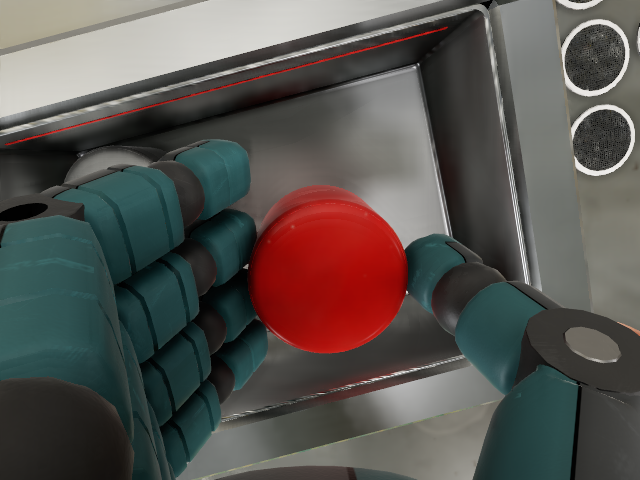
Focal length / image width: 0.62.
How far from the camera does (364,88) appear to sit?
27.3 cm

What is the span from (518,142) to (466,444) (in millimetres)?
400

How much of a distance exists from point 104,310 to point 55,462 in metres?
0.029

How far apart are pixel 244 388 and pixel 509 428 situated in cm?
17.2

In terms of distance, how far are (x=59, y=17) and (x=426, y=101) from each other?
24.6 centimetres

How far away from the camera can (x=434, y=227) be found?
0.967ft

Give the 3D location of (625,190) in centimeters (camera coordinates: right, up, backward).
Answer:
(31.4, 5.1, -41.3)

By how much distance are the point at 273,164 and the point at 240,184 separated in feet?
0.451

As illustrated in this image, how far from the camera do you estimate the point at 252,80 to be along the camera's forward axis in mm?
198

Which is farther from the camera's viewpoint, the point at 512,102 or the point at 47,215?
the point at 512,102

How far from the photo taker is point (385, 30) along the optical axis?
6.94 inches

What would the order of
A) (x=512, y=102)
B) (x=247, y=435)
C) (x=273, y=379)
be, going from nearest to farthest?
(x=512, y=102) → (x=247, y=435) → (x=273, y=379)

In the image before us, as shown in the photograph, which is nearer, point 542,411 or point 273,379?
point 542,411

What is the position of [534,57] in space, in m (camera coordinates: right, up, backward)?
(0.097, 0.082, -0.182)

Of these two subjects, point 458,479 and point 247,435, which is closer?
point 247,435

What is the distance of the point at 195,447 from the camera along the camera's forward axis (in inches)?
5.95

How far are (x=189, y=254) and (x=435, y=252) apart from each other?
9.1 centimetres

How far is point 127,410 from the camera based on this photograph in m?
0.063

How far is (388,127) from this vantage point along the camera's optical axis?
0.279m

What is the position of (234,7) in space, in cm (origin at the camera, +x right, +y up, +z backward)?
(-3.7, 9.9, -17.2)

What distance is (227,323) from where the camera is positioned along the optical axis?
15.9 cm

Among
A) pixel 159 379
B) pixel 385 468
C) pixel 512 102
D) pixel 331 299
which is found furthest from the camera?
pixel 385 468

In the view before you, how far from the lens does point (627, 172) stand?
16.11 inches
